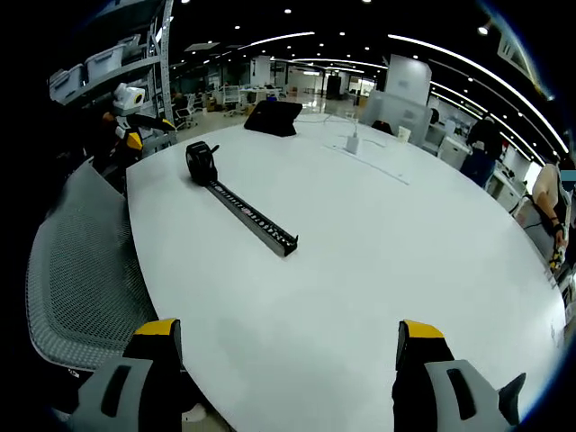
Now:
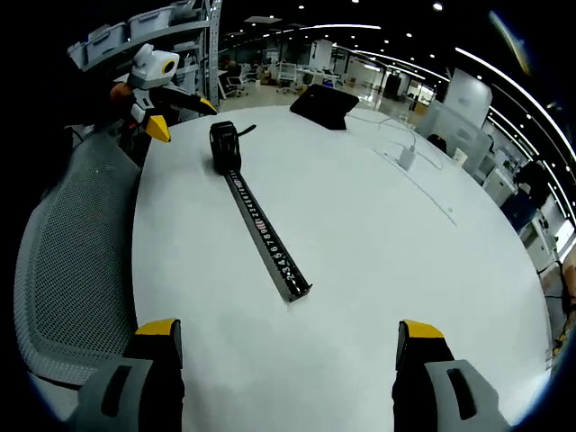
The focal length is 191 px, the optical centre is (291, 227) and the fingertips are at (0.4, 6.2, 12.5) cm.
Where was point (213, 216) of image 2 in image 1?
[203, 219]
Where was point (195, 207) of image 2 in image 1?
[184, 214]
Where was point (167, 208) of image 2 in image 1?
[160, 217]
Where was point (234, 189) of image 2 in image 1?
[216, 193]
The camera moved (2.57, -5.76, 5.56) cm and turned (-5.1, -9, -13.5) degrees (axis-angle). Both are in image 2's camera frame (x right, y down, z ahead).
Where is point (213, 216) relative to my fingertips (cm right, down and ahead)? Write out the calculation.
Same point in image 1: (203, 219)
Lens distortion: small
Corrected for the turn = (203, 219) rotated by (5.1, 9, 13.5) degrees = (242, 187)
Disparity in x = 242 − 213 = 29 px
Pixels from centre = 242 − 291 = -49 px
Depth = (focal length × move right − pixels from centre × move ahead) / disparity = (191 × 2.57 − (-49) × 5.56) / 29 = (490.87 − (-272.44)) / 29 = 763.31 / 29 = 26.3 cm
Right of the camera ≈ -11.3 cm
Down from the camera ≈ -1.6 cm
From the fingertips = (right, down, depth) − fingertips = (-11.3, -1.6, 26.3) − (0.4, 6.2, 12.5) = (-11.7, -7.8, 13.8) cm
Would closing now pinch that exact spot? no
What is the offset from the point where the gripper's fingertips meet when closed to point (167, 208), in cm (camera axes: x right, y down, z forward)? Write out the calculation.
Same point in image 1: (160, 217)
Lens distortion: large, but it has little effect on this depth
Corrected for the turn = (160, 217) rotated by (5.1, 9, 13.5) degrees = (206, 177)
Disparity in x = 206 − 167 = 39 px
Pixels from centre = 206 − 291 = -85 px
Depth = (focal length × move right − pixels from centre × move ahead) / disparity = (191 × 2.57 − (-85) × 5.56) / 39 = (490.87 − (-472.6)) / 39 = 963.47 / 39 = 24.7 cm
Right of the camera ≈ -18.9 cm
Down from the camera ≈ -2.9 cm
From the fingertips = (right, down, depth) − fingertips = (-18.9, -2.9, 24.7) − (0.4, 6.2, 12.5) = (-19.3, -9.1, 12.2) cm
Would closing now pinch that exact spot? no
